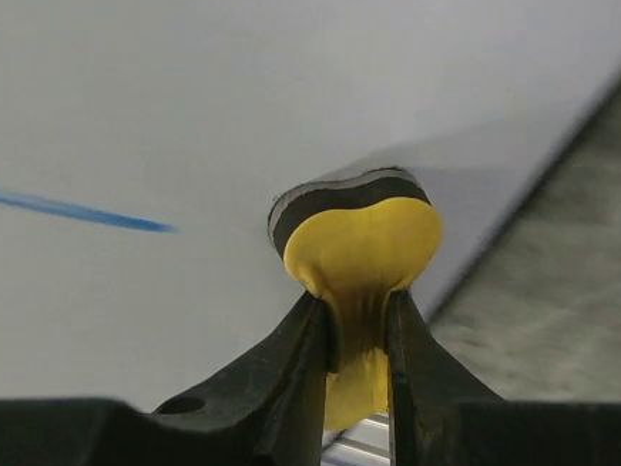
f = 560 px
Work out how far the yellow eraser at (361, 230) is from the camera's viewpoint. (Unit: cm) 13.3
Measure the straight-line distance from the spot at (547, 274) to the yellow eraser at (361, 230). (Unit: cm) 11.7
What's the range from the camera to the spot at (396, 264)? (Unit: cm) 13.7
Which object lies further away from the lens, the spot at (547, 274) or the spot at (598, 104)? spot at (547, 274)
